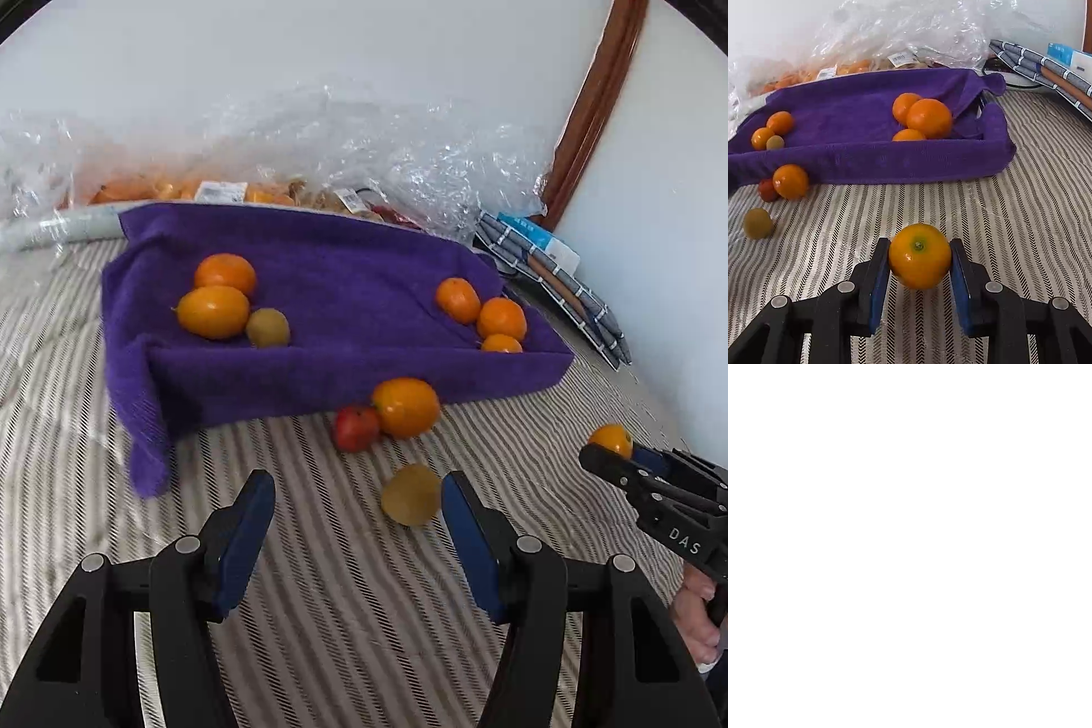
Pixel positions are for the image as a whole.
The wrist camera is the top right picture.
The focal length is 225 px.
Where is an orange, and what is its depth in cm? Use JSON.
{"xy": [920, 260], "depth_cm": 9.7}
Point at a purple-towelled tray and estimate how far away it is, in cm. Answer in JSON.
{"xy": [878, 162], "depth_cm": 17.6}
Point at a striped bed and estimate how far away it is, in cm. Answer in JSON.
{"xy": [1060, 231], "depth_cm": 14.3}
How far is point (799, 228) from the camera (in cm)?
16.2
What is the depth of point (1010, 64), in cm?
31.1
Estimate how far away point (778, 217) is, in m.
0.171
